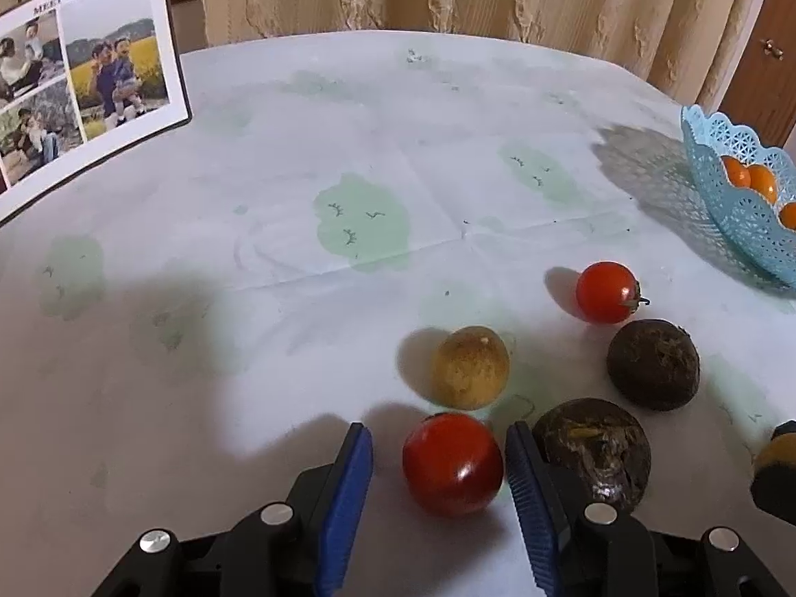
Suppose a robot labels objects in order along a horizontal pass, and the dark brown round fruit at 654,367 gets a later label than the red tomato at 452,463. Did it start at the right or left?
left
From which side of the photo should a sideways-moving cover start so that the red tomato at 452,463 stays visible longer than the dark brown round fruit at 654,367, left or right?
right
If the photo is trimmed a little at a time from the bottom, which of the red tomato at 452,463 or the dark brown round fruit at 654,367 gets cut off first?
the red tomato
